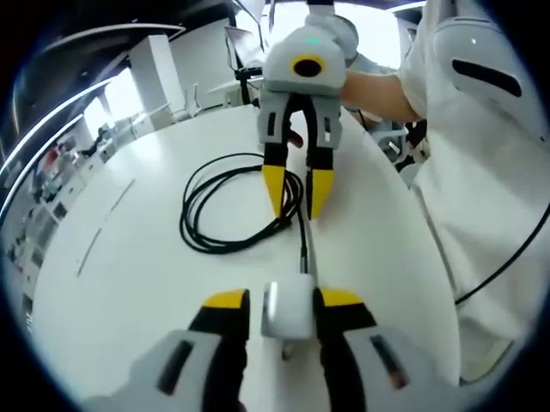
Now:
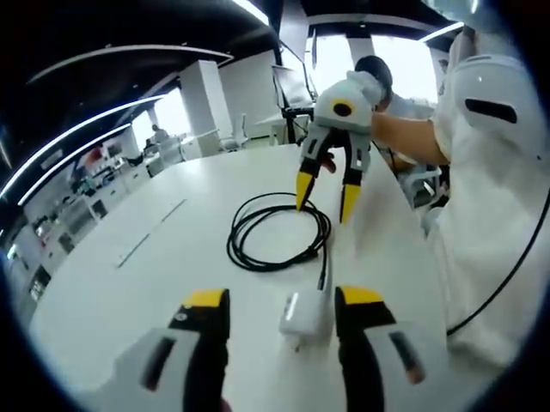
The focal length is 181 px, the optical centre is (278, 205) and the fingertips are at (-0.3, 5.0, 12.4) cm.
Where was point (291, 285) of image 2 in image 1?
[261, 265]
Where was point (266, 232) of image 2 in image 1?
[223, 202]
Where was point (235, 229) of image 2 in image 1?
[186, 205]
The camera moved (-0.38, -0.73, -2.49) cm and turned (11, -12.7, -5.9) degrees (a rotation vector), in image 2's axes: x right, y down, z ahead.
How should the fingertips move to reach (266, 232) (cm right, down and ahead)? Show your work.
Match in image 1: (223, 202)
Lens distortion: small
Corrected for the turn = (223, 202) rotated by (-11, 12.7, 5.9) degrees = (263, 233)
Parallax in x = 263 - 266 = -3 px, too small to triangulate
Estimated depth ≈ 27.3 cm
Right of the camera = (x - centre x) × depth / focal length = (266 - 278) × 27.3 / 181 = -1.8 cm
Down from the camera = (y - centre y) × depth / focal length = (232 - 205) × 27.3 / 181 = 4.1 cm
Offset = (right, down, depth) - fingertips = (-1.8, 4.1, 27.3) - (-0.3, 5.0, 12.4) = (-1.5, -0.9, 14.9) cm
Would the fingertips close on that exact spot? no
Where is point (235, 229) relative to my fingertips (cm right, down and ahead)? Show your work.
Match in image 1: (186, 205)
Lens distortion: small
Corrected for the turn = (186, 205) rotated by (-11, 12.7, 5.9) degrees = (230, 232)
Parallax in x = 230 - 235 = -5 px, too small to triangulate
Estimated depth ≈ 28.2 cm
Right of the camera ≈ -7.0 cm
Down from the camera ≈ 3.8 cm
Offset = (right, down, depth) - fingertips = (-7.0, 3.8, 28.2) - (-0.3, 5.0, 12.4) = (-6.7, -1.2, 15.8) cm
Would the fingertips close on that exact spot? no
